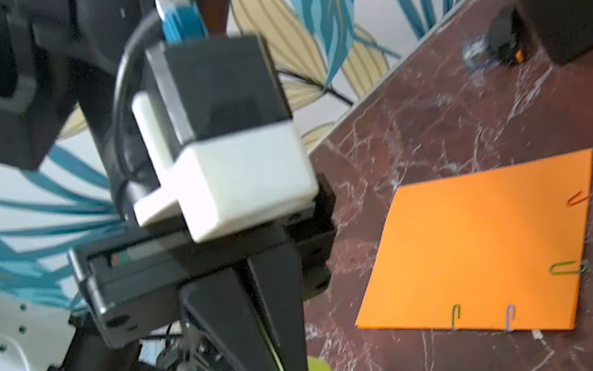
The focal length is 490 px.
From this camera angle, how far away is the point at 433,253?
0.43 metres

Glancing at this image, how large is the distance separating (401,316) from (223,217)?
31.8cm

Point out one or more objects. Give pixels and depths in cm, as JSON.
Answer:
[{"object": "orange sheet", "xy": [477, 253], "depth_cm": 39.0}]

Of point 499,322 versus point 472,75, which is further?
point 472,75

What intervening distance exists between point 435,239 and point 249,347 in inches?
11.16

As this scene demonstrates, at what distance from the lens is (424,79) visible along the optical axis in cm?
59.8

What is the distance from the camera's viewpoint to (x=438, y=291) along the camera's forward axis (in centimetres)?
40.2

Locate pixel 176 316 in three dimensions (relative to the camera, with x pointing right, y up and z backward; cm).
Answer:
(-4.5, -5.0, -21.6)

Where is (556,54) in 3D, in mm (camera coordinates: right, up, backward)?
(242, 118, -427)

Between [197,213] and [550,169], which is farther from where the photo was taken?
[550,169]

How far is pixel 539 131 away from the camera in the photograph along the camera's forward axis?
415 mm

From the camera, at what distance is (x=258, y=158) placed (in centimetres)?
14.1

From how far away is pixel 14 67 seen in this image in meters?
0.26

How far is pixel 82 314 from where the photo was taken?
501 millimetres

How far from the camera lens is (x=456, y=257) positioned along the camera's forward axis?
40.5cm

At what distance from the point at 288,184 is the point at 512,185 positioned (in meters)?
0.32

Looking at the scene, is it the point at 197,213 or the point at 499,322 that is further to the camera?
the point at 499,322

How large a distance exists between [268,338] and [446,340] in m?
0.22
